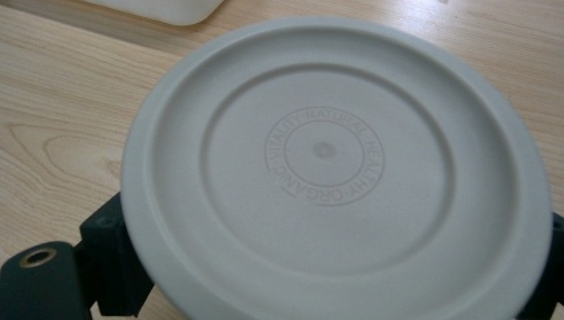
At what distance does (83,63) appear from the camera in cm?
19.9

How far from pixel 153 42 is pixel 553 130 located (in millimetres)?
266

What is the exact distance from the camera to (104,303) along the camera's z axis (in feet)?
0.222

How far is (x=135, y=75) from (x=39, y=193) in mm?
90

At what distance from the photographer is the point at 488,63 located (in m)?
0.200

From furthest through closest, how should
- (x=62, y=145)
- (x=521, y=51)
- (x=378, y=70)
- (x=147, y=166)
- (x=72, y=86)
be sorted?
(x=521, y=51) → (x=72, y=86) → (x=62, y=145) → (x=378, y=70) → (x=147, y=166)

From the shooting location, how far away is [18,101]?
0.180m

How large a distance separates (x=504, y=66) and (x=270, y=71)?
7.71 inches

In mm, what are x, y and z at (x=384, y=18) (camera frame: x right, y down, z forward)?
(81, -113, 230)

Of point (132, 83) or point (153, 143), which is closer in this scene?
point (153, 143)

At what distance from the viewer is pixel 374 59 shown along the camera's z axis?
0.089 metres

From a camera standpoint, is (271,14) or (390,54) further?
(271,14)

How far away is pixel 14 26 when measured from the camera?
0.727ft

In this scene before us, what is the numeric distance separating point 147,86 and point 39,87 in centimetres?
7.0

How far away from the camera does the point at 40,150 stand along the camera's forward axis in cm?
15.9

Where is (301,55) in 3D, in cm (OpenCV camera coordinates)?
(0.6, -3.2, 9.0)

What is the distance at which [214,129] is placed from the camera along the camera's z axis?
0.079 meters

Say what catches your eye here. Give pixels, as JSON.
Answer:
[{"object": "grey lid", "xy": [333, 180]}]
